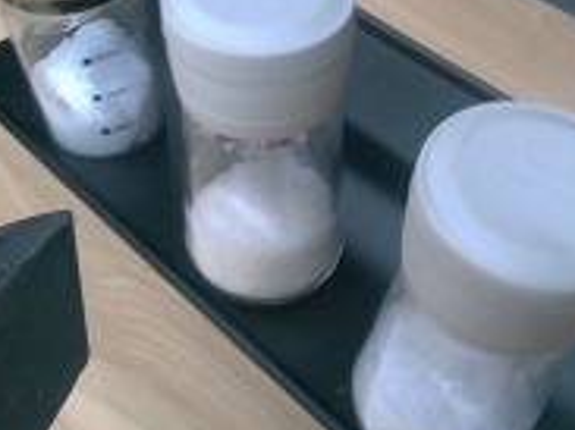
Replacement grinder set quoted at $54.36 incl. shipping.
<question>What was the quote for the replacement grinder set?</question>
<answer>The grinder set was quoted at $54.36, including shipping.</answer>
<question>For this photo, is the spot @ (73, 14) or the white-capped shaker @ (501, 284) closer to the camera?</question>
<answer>The white-capped shaker is nearer the lens.</answer>
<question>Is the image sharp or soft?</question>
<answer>It's soft and a bit blurry, with little fine detail.</answer>
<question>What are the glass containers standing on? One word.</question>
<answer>Tray</answer>
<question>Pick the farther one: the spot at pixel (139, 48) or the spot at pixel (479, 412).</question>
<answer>That would be the spot at pixel (139, 48).</answer>
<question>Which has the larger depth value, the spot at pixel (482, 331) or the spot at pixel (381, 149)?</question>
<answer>The farther one is the spot at pixel (381, 149).</answer>
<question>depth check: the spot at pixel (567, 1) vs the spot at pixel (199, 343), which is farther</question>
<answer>The spot at pixel (567, 1), it's more distant.</answer>
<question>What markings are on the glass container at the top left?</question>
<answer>It has a few black dots with small dark marks beside them.</answer>
